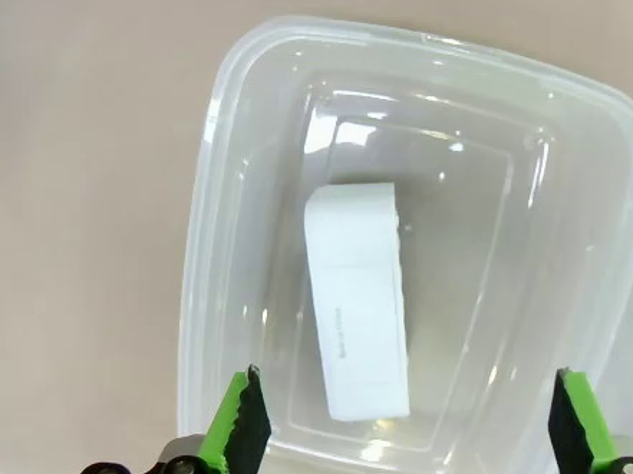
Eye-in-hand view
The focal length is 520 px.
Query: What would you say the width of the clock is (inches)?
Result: 1.9
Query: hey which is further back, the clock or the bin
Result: clock
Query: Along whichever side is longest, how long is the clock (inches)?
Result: 5.5
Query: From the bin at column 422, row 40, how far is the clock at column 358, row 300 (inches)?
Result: 5.4
